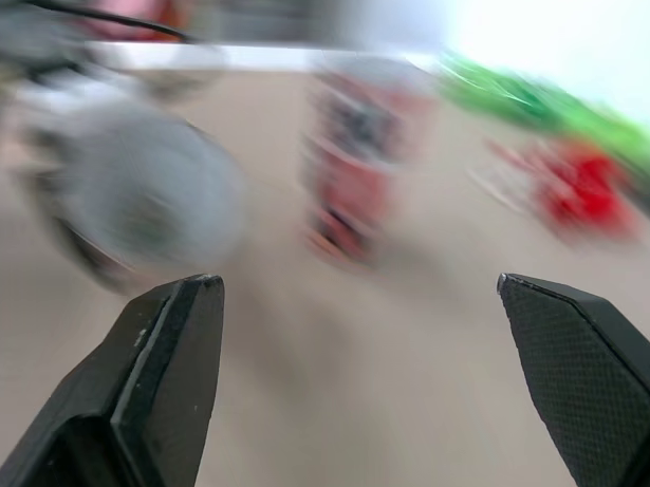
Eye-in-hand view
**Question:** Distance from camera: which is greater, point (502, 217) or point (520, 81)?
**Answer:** point (520, 81)

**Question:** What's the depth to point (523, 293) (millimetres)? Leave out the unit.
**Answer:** 91

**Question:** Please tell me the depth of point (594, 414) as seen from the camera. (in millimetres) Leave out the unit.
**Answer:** 68

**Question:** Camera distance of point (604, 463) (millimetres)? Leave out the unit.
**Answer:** 66

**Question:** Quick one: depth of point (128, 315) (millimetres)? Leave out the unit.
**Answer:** 70

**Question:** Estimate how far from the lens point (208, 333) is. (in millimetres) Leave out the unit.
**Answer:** 86

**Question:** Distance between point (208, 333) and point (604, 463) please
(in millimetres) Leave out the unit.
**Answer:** 74

